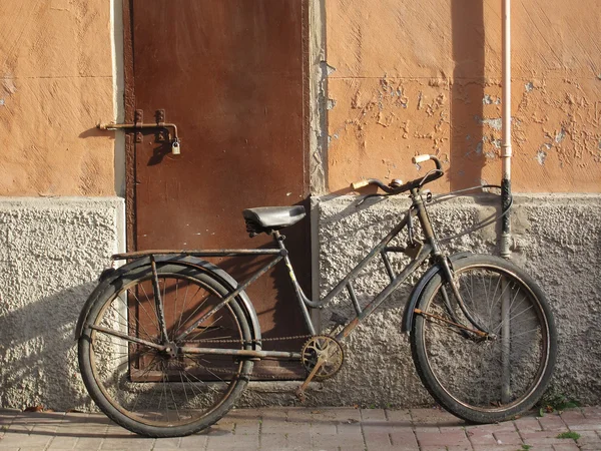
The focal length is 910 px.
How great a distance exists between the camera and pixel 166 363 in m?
5.09

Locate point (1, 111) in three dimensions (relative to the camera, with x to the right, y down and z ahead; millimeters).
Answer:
(-1720, -654, 5234)

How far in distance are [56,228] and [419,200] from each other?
206cm

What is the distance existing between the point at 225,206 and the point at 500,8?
1953mm

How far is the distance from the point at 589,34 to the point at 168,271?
2749mm

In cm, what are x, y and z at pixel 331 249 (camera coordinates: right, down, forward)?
(18, 14, 524)

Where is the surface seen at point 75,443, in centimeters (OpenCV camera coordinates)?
(-120, 116, 484)

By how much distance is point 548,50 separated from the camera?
5250 millimetres

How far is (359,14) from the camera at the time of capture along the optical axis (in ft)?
17.1

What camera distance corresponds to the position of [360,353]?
5.29 m

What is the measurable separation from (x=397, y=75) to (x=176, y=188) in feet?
4.69

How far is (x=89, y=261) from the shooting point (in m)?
5.22

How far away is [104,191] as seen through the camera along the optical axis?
5.27 metres

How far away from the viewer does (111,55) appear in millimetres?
5207

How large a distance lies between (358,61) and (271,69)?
1.63 ft

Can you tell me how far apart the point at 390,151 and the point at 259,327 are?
126 cm

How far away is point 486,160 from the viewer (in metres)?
5.30

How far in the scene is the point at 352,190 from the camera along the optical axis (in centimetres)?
529
